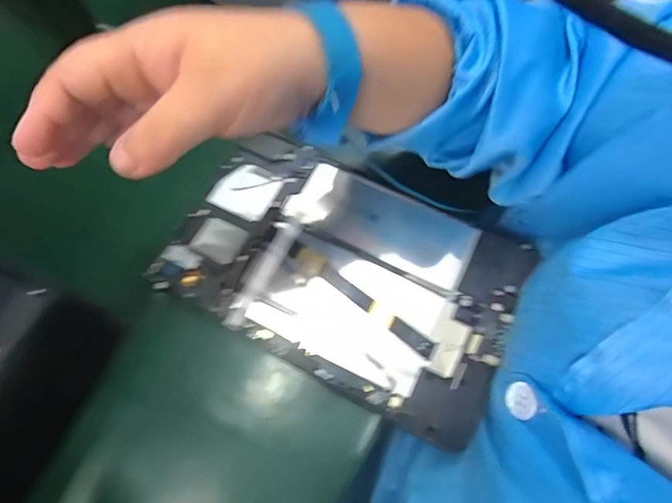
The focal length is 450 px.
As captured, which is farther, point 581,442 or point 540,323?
point 540,323

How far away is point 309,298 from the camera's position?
304mm

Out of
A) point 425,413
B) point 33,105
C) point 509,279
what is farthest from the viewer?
point 509,279

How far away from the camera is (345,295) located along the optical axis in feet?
1.004

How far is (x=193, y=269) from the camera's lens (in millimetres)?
310

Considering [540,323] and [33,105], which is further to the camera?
[540,323]

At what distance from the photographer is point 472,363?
287mm

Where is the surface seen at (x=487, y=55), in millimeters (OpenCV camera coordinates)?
(79, -103, 233)

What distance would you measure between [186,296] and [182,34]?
7.07 inches

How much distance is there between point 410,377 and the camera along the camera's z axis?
283mm

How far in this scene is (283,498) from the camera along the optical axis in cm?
31.7

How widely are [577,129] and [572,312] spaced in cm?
10.3

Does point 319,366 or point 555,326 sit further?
point 319,366

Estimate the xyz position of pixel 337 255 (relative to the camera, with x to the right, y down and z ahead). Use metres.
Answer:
(0.001, 0.003, 0.315)

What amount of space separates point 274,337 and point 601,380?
18.5 cm

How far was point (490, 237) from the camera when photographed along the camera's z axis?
31.7cm

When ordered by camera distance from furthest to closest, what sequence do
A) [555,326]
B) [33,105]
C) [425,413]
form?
[425,413], [555,326], [33,105]

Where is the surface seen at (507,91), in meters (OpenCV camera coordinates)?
(0.094, -0.088, 0.243)

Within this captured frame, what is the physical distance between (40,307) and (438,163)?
0.846 feet

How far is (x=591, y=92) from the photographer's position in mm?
240

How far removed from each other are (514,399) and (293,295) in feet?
0.490

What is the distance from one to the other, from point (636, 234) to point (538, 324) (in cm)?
7.5

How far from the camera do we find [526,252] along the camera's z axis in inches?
12.29
